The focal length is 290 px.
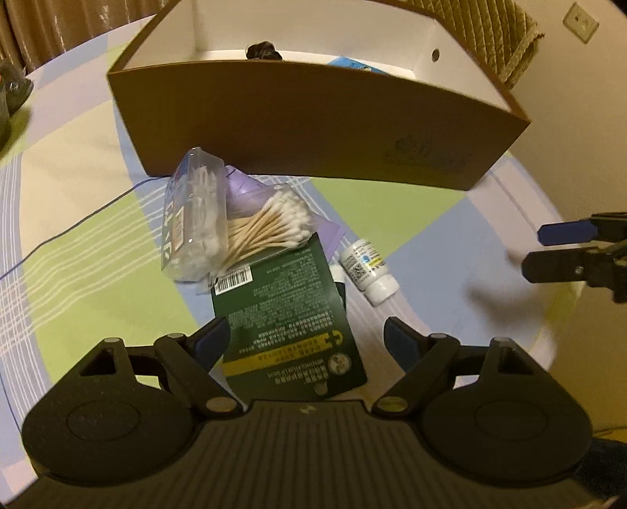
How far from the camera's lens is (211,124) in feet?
0.64

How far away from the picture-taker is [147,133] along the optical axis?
19.0 centimetres

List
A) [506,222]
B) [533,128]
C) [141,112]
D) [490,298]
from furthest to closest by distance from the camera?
[533,128]
[506,222]
[490,298]
[141,112]

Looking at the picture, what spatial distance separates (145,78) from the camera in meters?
0.14

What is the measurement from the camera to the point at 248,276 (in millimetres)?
198

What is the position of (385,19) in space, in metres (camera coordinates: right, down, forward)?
(0.106, -0.317, 0.300)

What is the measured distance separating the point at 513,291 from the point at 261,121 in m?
0.29

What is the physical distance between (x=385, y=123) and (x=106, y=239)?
0.25 meters

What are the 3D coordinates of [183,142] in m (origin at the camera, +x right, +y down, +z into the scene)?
(-0.099, -0.085, 0.206)

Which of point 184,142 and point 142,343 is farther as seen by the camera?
point 184,142

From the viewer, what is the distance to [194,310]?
0.655 ft

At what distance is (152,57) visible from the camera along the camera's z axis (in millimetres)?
195

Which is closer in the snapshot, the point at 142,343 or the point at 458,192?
the point at 142,343

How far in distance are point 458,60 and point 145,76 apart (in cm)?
33.5

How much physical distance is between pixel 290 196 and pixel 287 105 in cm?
6.4

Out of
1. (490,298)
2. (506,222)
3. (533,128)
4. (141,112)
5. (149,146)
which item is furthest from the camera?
(533,128)

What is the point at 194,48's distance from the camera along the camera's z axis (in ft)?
1.05

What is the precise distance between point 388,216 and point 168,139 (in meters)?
0.20

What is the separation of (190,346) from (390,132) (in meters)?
0.20

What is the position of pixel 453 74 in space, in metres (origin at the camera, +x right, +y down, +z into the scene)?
(0.181, -0.218, 0.284)

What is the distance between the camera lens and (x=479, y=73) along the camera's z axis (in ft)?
0.77

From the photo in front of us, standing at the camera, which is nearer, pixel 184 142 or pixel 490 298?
pixel 184 142

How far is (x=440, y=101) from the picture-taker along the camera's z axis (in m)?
0.18
